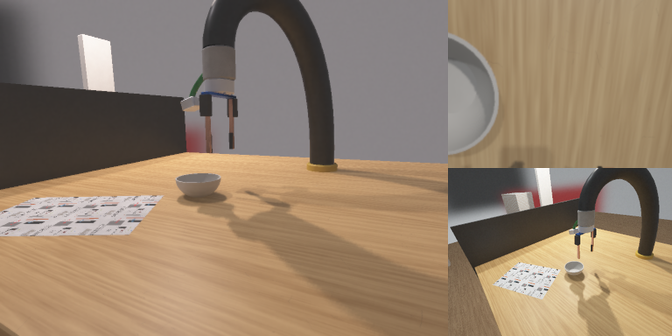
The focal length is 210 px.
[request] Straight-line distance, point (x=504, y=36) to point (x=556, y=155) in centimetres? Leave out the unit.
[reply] 12.9
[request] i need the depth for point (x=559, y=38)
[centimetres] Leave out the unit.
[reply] 18.6
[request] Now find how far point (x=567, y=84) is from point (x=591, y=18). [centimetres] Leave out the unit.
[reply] 5.9
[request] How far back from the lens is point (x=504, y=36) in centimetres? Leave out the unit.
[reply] 17.6
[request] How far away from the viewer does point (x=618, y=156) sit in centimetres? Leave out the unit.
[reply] 22.6
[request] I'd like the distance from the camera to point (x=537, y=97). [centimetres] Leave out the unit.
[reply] 19.5
